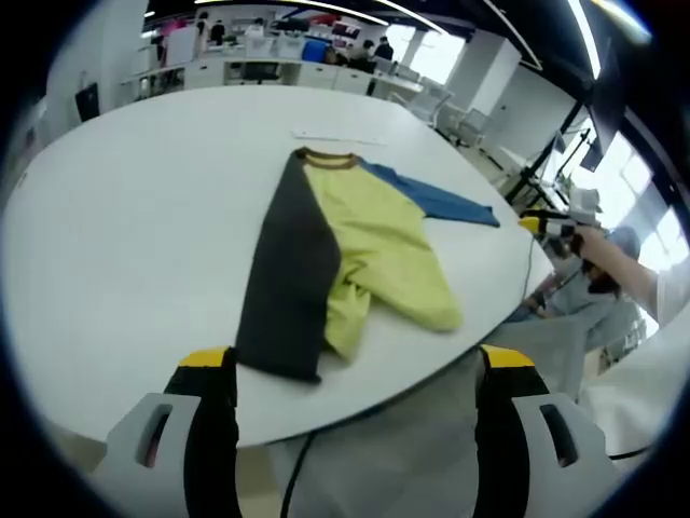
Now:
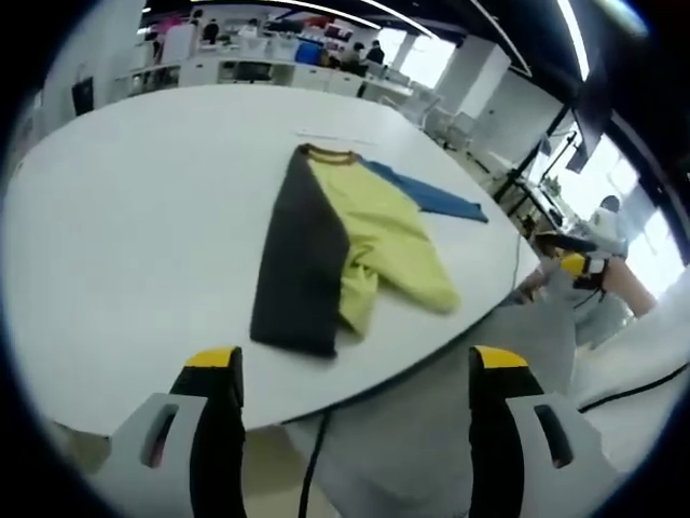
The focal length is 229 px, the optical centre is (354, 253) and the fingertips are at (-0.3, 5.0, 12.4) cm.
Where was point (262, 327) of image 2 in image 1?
[246, 348]
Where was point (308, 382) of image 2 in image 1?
[290, 406]
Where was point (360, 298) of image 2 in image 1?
[347, 323]
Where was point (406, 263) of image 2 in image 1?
[404, 280]
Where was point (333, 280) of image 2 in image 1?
[320, 301]
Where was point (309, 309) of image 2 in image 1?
[293, 333]
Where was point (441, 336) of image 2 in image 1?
[439, 358]
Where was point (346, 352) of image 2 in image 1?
[332, 377]
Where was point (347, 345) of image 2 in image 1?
[333, 370]
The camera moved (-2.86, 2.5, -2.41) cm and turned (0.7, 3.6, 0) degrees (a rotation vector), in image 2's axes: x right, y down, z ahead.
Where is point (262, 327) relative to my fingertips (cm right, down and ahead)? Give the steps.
Same point in image 1: (246, 348)
Lens distortion: too large to triangulate
Depth ≈ 21.9 cm
Right of the camera ≈ -9.7 cm
Down from the camera ≈ 7.8 cm
Offset = (right, down, depth) - fingertips = (-9.7, 7.8, 21.9) - (-0.3, 5.0, 12.4) = (-9.4, 2.8, 9.5) cm
Is that point where the fingertips would close? no
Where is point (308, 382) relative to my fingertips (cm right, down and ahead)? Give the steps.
Same point in image 1: (290, 406)
Lens distortion: too large to triangulate
Depth ≈ 20.7 cm
Right of the camera ≈ -4.7 cm
Down from the camera ≈ 13.4 cm
Offset = (right, down, depth) - fingertips = (-4.7, 13.4, 20.7) - (-0.3, 5.0, 12.4) = (-4.4, 8.4, 8.3) cm
Is that point where the fingertips would close? no
